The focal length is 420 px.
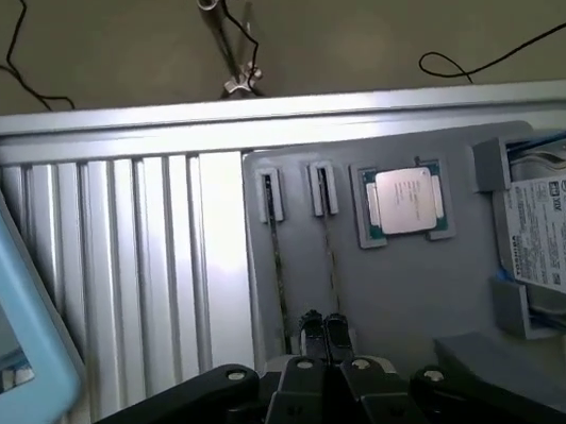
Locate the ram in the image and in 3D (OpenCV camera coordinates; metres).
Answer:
(331, 265), at (0.033, 0.036, 0.287)

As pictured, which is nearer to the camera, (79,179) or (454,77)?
(79,179)

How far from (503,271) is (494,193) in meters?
0.054

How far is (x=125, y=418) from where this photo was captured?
8.3cm

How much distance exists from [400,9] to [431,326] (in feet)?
3.669

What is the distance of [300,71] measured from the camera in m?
1.152

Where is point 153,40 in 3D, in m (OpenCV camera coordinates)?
(-0.361, -0.478, 1.160)

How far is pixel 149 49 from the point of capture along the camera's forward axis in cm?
115.9

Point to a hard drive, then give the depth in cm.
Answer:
(558, 234), 21.6 cm

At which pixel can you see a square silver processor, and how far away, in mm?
(404,201), 277 mm

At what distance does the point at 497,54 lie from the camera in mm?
1158

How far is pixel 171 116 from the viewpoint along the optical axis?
298 mm

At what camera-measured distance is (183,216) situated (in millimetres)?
298

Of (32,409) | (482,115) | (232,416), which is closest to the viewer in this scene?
(232,416)

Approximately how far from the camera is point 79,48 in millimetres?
1158

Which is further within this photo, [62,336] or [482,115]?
[482,115]

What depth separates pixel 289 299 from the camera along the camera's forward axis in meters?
0.289

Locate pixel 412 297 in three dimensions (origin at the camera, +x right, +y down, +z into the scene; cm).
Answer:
(8.9, 5.9, 28.8)

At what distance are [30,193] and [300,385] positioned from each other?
0.928 ft

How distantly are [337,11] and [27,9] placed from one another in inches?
34.35
